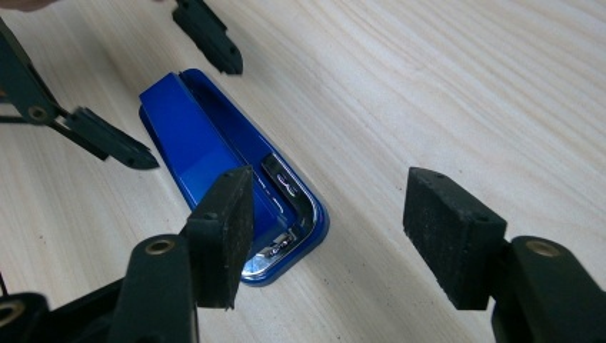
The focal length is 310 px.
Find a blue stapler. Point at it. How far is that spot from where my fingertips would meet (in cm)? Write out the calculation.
Where the fingertips would meet: pixel (327, 189), depth ≈ 11.2 cm
Blue stapler: pixel (207, 139), depth ≈ 14.3 cm
Forward = object depth - fingertip depth = 14.3 - 11.2 = 3.1 cm
Right of the fingertips ≈ -5.2 cm
Down from the fingertips ≈ -2.1 cm
Straight-line distance = √(forward² + right² + down²) = √(3.1² + (-5.2)² + (-2.1)²) = 6.4 cm
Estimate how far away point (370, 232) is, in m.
0.159
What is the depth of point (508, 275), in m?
0.065
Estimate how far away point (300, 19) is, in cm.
20.8
